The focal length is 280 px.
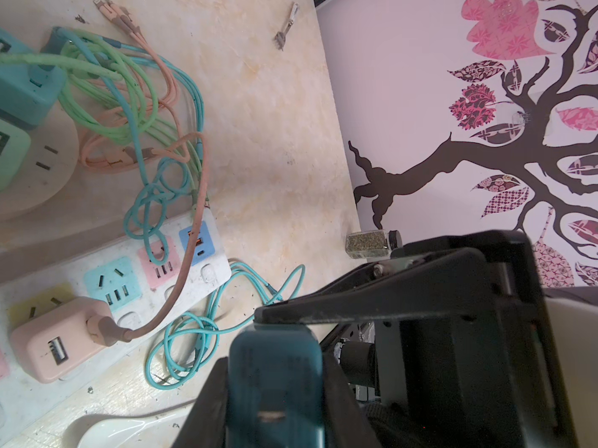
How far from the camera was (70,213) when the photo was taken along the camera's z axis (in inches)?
8.18

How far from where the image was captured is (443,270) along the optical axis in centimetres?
10.4

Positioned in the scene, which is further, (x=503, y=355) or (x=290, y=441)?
(x=503, y=355)

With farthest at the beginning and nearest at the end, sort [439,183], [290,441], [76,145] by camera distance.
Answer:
[439,183] > [76,145] > [290,441]

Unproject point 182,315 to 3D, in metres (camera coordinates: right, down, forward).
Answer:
(-0.114, 0.083, 0.269)

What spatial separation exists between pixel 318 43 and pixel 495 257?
703 mm

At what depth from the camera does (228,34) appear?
402mm

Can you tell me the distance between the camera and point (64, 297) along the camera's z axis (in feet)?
0.579

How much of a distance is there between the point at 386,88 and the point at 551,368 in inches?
28.32

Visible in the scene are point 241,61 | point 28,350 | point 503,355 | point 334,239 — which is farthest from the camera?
point 334,239

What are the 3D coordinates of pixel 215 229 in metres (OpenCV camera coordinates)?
(-0.090, 0.005, 0.294)

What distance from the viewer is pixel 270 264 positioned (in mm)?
411

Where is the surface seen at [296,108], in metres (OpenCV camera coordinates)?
(-0.007, -0.210, 0.542)

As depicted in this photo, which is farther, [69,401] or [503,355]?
[69,401]

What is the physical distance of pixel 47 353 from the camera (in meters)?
0.134

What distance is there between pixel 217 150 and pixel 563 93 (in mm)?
646

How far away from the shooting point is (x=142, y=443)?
234 millimetres

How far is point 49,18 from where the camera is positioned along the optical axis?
0.210 m

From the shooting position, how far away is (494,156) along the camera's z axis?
2.073ft

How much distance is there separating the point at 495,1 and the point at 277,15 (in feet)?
1.446

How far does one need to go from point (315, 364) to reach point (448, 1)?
799 millimetres

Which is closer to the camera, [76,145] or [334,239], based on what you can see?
[76,145]

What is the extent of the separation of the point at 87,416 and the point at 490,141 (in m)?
0.765
